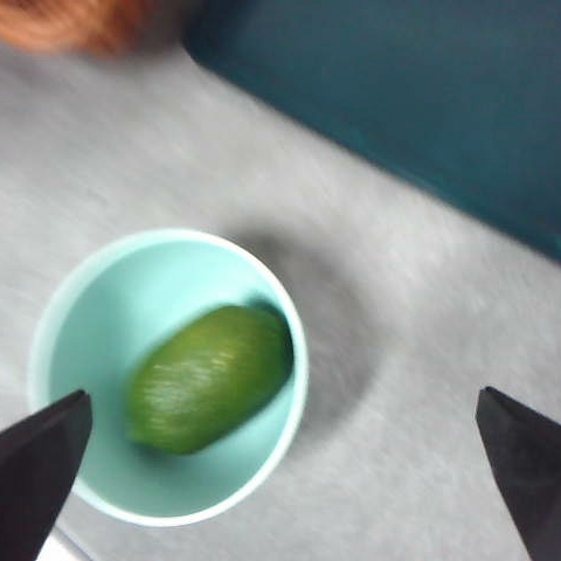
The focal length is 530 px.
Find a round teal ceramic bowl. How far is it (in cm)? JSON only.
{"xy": [156, 279], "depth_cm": 25.9}
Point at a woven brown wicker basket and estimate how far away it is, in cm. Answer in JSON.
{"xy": [42, 26], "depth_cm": 26.5}
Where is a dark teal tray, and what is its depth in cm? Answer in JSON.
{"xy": [506, 105], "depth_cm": 26.0}
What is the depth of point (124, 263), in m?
0.243
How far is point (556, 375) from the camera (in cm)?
23.6
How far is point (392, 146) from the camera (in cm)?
26.9
